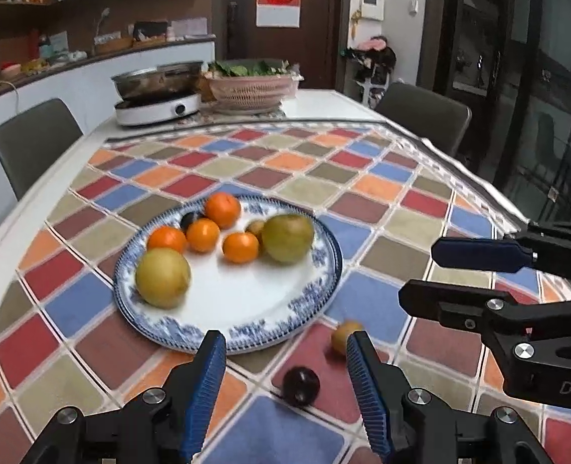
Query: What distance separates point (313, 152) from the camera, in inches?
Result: 21.6 in
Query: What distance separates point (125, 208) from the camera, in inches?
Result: 14.9 in
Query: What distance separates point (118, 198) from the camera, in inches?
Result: 15.9 in
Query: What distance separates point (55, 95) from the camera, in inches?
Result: 45.9 in
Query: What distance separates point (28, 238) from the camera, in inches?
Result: 12.8 in
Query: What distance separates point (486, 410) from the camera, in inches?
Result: 6.5 in
